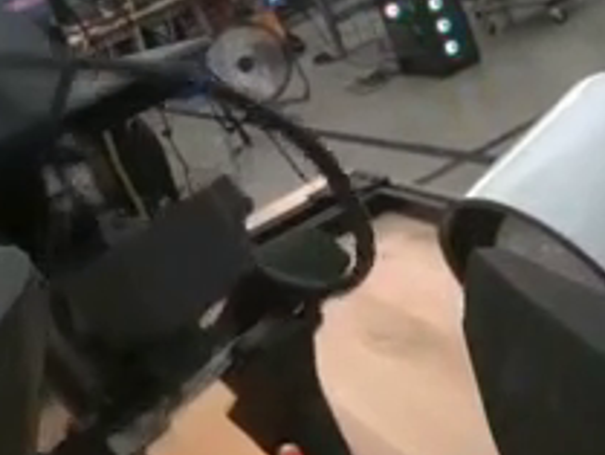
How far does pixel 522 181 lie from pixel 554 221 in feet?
0.082

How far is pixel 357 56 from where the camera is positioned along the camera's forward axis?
5.222 metres

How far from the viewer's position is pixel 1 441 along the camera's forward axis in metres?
0.085

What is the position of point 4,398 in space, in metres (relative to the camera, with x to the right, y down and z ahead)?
(-0.027, 0.016, 0.085)

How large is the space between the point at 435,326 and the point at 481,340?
524mm

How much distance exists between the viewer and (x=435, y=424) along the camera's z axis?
0.526 meters

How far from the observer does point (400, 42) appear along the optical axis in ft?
15.543

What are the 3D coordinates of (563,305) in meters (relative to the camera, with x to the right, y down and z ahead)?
(0.024, 0.007, 0.094)

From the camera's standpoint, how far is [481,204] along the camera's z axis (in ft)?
1.331

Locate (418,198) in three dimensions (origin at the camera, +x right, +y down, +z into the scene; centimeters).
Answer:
(9.4, -2.6, 80.9)

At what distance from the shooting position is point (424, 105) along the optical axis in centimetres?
427.0

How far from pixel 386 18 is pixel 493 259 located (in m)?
4.764

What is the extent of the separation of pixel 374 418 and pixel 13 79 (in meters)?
0.333

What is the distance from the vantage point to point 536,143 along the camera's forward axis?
415 mm

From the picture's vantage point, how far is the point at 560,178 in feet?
1.291

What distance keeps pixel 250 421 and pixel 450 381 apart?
0.730 ft

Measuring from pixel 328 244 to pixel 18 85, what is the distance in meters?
0.146

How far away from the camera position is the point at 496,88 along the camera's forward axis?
13.417ft
